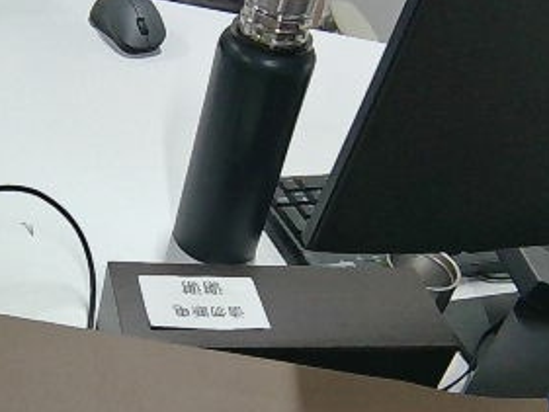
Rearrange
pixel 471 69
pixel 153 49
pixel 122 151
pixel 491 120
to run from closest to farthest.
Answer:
pixel 471 69
pixel 491 120
pixel 122 151
pixel 153 49

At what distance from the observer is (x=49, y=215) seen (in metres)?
0.721

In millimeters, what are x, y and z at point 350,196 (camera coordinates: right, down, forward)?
(42, -5, 518)

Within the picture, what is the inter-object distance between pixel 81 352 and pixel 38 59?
519 mm

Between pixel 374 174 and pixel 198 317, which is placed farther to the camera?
pixel 198 317

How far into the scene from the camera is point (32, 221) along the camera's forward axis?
0.709 meters

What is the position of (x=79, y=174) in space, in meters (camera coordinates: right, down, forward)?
(-0.169, -0.028, 0.776)

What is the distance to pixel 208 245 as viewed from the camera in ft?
2.336

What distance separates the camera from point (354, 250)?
550mm

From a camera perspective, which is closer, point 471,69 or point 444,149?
point 471,69

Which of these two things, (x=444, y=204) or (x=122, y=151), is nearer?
(x=444, y=204)

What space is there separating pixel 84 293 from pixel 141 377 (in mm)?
207

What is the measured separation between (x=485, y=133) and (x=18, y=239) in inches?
14.22

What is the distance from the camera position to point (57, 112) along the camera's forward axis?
2.776 ft

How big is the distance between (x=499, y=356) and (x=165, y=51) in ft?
1.699

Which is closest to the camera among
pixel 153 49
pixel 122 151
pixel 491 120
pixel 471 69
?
pixel 471 69

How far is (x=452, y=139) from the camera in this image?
51.2 cm

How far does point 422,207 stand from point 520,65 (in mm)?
99

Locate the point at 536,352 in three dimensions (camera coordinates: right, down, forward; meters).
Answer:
(0.185, 0.106, 0.671)

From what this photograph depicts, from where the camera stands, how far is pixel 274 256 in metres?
0.753

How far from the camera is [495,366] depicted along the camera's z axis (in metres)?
0.652

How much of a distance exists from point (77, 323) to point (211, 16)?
1.887ft

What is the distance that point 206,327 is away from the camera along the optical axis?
0.564 meters
